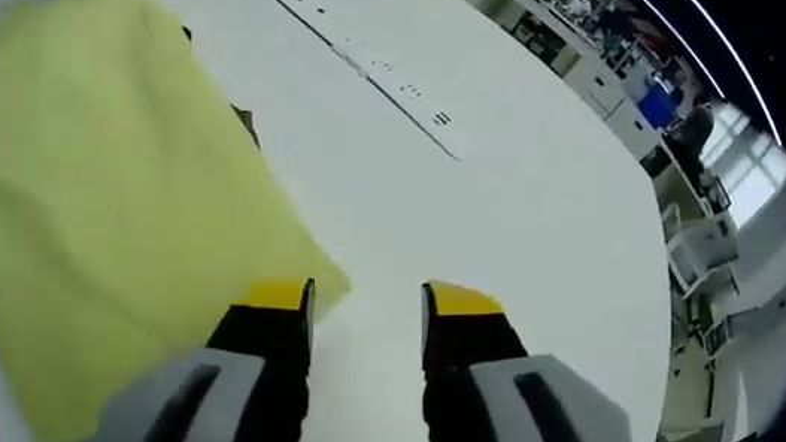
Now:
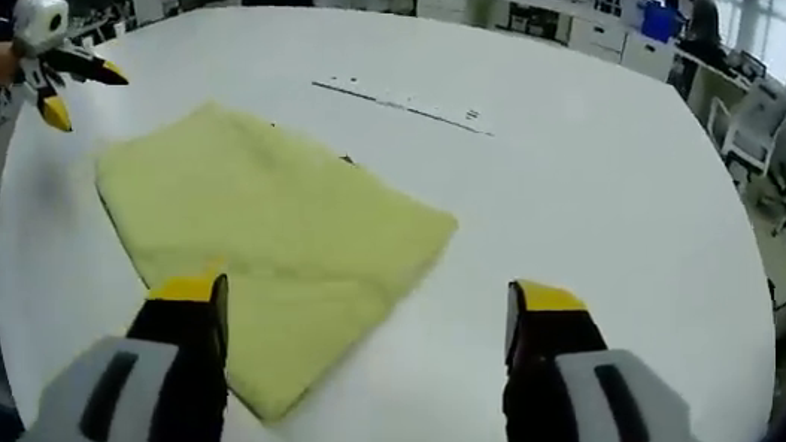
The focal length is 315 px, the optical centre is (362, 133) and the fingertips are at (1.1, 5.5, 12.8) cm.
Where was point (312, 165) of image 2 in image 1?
[194, 113]
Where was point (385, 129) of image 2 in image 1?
[323, 92]
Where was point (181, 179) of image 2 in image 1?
[48, 76]
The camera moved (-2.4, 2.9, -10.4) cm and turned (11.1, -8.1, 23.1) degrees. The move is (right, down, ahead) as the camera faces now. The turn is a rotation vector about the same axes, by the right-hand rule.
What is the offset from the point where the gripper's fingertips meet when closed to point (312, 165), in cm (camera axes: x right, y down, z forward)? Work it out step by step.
Same point in image 1: (194, 113)
Lens distortion: large, but it mostly cancels out here
Corrected for the turn = (194, 113) rotated by (-11.1, 8.1, -23.1) degrees = (260, 229)
Disparity in y = 229 − 165 = 64 px
Pixels from centre = 229 − 133 = 96 px
Depth = (focal length × move down − pixels from centre × move ahead) / disparity = (315 × 2.9 − 96 × (-10.4)) / 64 = (913.5 − (-998.4)) / 64 = 1911.9 / 64 = 29.9 cm
Right of the camera = (x − centre x) × depth / focal length = (312 − 362) × 29.9 / 315 = -4.7 cm
Down from the camera = (y − centre y) × depth / focal length = (165 − 133) × 29.9 / 315 = 3.0 cm
From the fingertips = (right, down, depth) − fingertips = (-4.7, 3.0, 29.9) − (1.1, 5.5, 12.8) = (-5.8, -2.5, 17.1) cm
Between the fingers? no
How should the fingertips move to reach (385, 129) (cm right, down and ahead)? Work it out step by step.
Same point in image 1: (323, 92)
Lens distortion: small
Corrected for the turn = (323, 92) rotated by (-11.1, 8.1, -23.1) degrees = (366, 161)
Disparity in y = 161 − 129 = 32 px
Pixels from centre = 161 − 133 = 28 px
Depth = (focal length × move down − pixels from centre × move ahead) / disparity = (315 × 2.9 − 28 × (-10.4)) / 32 = (913.5 − (-291.2)) / 32 = 1204.7 / 32 = 37.6 cm
Right of the camera = (x − centre x) × depth / focal length = (385 − 362) × 37.6 / 315 = 2.7 cm
Down from the camera = (y − centre y) × depth / focal length = (129 − 133) × 37.6 / 315 = -0.5 cm
From the fingertips = (right, down, depth) − fingertips = (2.7, -0.5, 37.6) − (1.1, 5.5, 12.8) = (1.6, -6.0, 24.8) cm
Between the fingers? no
